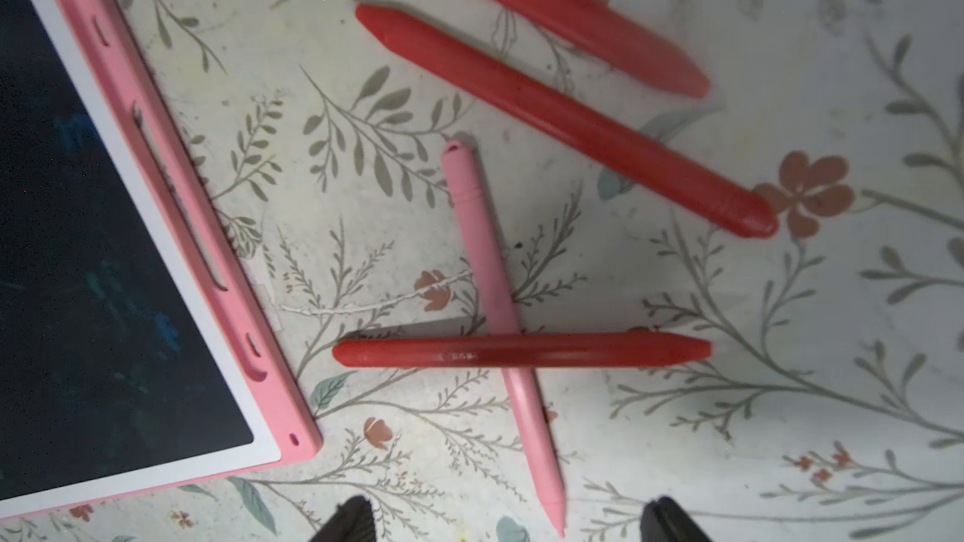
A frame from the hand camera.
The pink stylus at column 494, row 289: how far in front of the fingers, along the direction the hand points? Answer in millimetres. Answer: I'd say 41 millimetres.
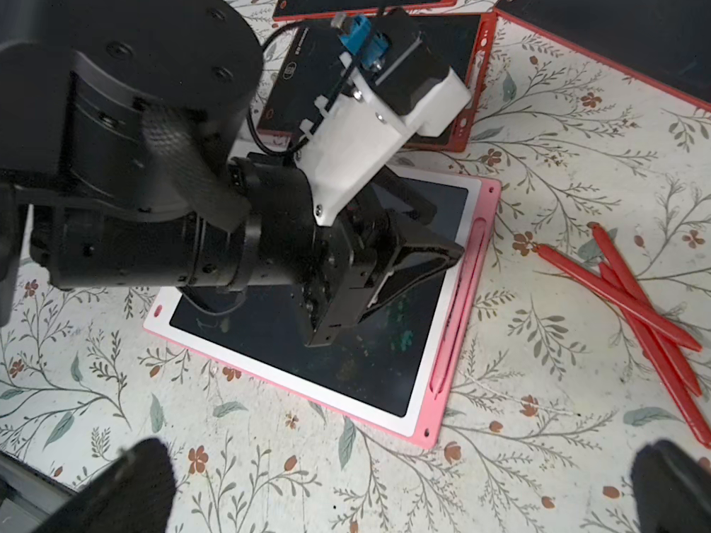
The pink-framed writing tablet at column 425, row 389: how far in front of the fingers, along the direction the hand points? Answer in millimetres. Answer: I'd say 175 millimetres.
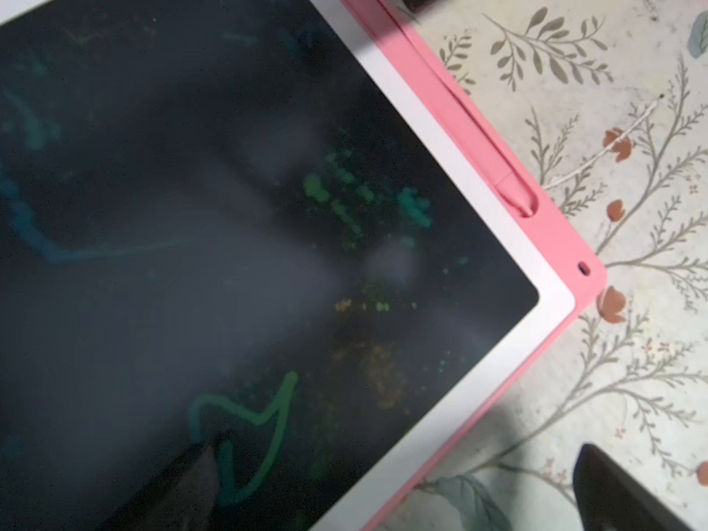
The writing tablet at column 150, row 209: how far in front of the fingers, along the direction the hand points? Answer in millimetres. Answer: I'd say 39 millimetres.
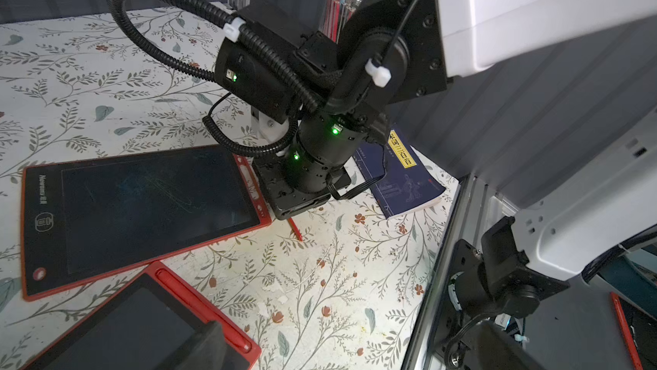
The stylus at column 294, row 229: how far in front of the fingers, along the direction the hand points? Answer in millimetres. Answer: I'd say 228 millimetres.
